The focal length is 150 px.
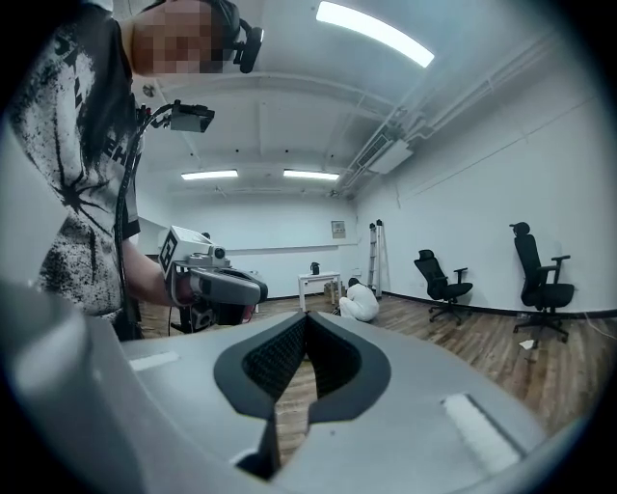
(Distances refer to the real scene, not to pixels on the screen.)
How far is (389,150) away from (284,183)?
2602 mm

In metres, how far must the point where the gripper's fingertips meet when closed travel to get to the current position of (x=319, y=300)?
3.65

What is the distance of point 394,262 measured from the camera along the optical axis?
3.04 metres

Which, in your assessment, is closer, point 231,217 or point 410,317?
point 410,317

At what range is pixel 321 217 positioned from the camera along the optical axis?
13.807 ft

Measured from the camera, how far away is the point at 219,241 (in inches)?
135.87

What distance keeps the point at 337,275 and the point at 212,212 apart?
11.551ft

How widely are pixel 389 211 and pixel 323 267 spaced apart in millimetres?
2267

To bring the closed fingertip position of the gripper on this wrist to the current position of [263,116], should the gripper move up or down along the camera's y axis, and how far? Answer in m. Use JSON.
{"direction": "up", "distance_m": 2.108}

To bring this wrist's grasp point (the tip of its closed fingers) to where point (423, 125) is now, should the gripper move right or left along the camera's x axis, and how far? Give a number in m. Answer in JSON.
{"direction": "right", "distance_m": 1.740}

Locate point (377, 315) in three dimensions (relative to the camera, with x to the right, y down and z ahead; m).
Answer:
(1.170, 1.243, 2.169)

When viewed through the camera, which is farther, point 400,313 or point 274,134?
point 274,134

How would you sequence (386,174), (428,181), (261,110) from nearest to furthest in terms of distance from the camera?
1. (261,110)
2. (428,181)
3. (386,174)

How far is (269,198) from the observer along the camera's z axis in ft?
12.79

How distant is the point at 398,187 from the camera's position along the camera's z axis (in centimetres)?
278.6

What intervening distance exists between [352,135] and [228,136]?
7.927 ft

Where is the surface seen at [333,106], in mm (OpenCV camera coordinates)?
(409, -2193, 1844)

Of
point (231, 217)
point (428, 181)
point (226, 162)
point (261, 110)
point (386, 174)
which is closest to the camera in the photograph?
point (261, 110)

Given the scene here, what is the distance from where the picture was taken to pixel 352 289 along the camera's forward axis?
6.991 ft

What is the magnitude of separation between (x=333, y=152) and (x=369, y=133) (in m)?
0.90

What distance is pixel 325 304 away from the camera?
312.7 centimetres

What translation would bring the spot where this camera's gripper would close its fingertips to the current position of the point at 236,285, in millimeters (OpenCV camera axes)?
(-72, -5, 43)

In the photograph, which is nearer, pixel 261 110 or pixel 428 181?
pixel 261 110

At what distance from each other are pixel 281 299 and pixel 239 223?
2.30 m

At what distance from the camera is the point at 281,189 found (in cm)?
374.6

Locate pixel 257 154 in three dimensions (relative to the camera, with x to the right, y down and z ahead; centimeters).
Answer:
(-109.4, -191.3, 283.8)

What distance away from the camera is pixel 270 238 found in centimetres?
378.5
